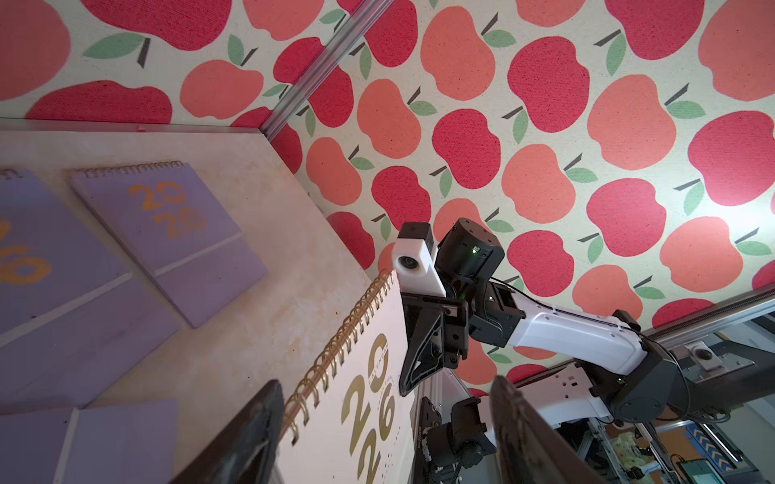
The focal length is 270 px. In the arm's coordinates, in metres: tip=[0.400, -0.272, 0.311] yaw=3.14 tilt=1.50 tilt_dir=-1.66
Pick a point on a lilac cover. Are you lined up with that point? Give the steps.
Lilac cover: at (71, 279)
Where the gripper would land if it went straight down: (309, 428)
Offset right in the picture ≈ -0.139 m
Offset up in the picture ≈ 0.144 m
Picture right, in the arm's axes = (cos(yaw), sin(yaw)) = (cos(3.14), sin(3.14)) = (-1.000, 0.002)
Picture up, in the arm's axes = (-sin(yaw), cos(yaw)) = (-0.002, -1.000)
Move = offset right * picture right + offset up * picture up = -0.139 * (-1.000, 0.002) + 0.144 * (-0.002, -1.000) = (0.139, -0.144) m
Target = tip + move = (0.400, -0.272) + (0.139, -0.144) = (0.539, -0.416) m
Length of the move = sqrt(0.139^2 + (-0.144)^2) = 0.200 m
Lined up (within 0.02 m)? 0.200 >= 0.02, so no
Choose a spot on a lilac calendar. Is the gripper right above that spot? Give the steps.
Lilac calendar: at (154, 204)
Where the gripper would land if it went straight down: (309, 428)
Offset right in the picture ≈ -0.151 m
Offset up in the picture ≈ 0.277 m
Picture right, in the arm's axes = (cos(yaw), sin(yaw)) = (cos(3.14), sin(3.14)) = (-1.000, 0.002)
Picture up, in the arm's axes = (-sin(yaw), cos(yaw)) = (-0.002, -1.000)
Move = offset right * picture right + offset up * picture up = -0.151 * (-1.000, 0.002) + 0.277 * (-0.002, -1.000) = (0.150, -0.277) m
Target = tip + move = (0.400, -0.272) + (0.150, -0.277) = (0.550, -0.549) m
Length of the move = sqrt(0.150^2 + (-0.277)^2) = 0.315 m
Lined up (within 0.02 m)? 0.315 >= 0.02, so no
